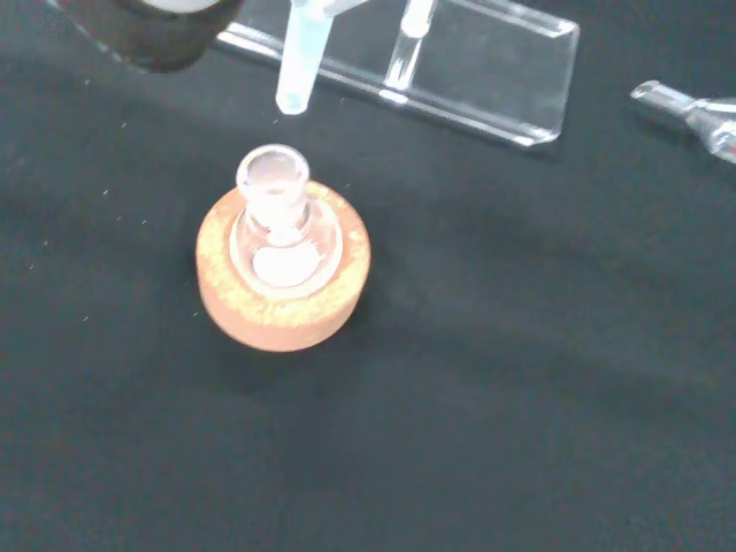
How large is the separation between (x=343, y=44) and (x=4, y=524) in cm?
30.2

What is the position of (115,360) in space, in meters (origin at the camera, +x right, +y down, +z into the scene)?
(-0.114, 0.037, 0.315)

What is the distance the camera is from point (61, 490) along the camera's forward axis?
289 millimetres

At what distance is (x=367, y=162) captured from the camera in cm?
38.7

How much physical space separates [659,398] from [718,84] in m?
0.230

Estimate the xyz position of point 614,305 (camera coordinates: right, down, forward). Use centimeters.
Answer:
(13.0, 1.5, 37.8)

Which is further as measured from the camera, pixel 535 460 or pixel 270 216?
pixel 535 460

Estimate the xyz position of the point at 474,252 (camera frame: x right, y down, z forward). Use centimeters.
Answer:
(5.5, -1.3, 37.5)

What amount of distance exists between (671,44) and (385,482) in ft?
1.153

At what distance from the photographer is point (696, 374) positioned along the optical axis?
37.0 cm

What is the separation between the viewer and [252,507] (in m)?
0.300

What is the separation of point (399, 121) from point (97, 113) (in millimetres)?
162

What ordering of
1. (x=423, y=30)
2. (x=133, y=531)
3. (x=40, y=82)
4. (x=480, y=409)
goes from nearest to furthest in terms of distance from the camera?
(x=133, y=531)
(x=480, y=409)
(x=40, y=82)
(x=423, y=30)

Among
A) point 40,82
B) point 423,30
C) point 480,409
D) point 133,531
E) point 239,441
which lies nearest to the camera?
point 133,531

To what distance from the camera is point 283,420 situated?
0.318m

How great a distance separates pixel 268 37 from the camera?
0.411 m

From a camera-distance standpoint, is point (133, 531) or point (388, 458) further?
point (388, 458)

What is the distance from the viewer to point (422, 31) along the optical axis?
0.424 meters

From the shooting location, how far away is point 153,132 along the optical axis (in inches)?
14.52

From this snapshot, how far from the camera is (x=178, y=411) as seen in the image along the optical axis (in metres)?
0.311

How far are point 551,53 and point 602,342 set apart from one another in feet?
0.630

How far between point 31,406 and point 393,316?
0.167m
